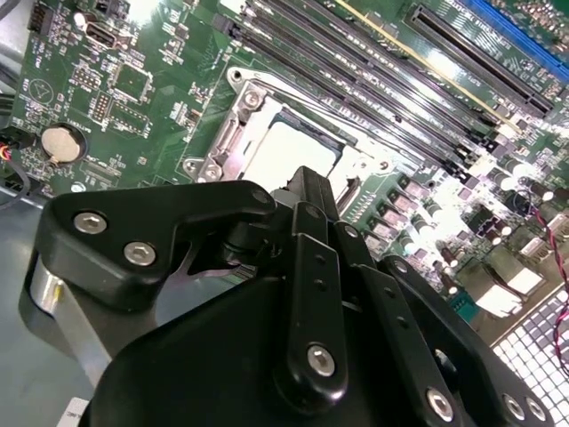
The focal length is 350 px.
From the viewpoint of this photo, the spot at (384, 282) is 10 centimetres away.
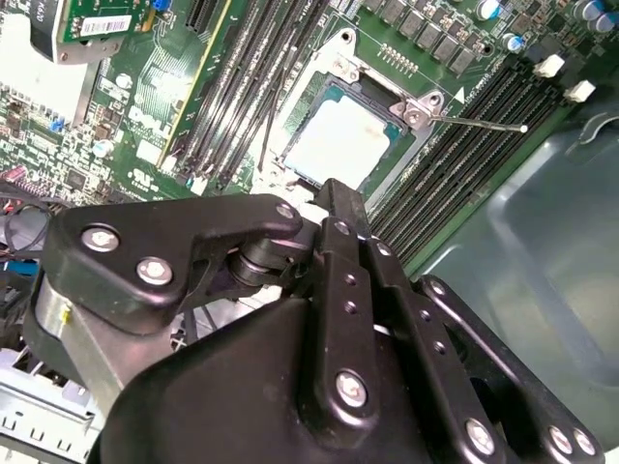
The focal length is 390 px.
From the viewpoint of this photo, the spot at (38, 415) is 24 centimetres away.
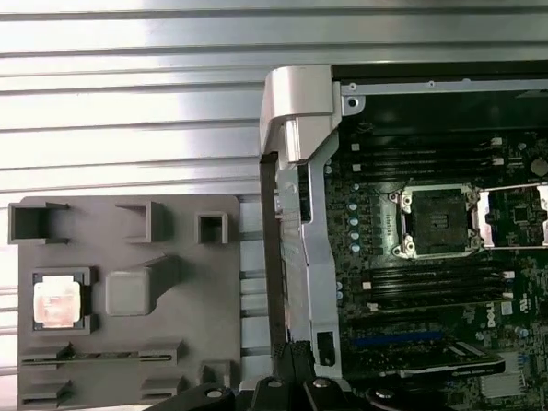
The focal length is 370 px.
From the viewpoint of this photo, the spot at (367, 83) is 22 centimetres away.
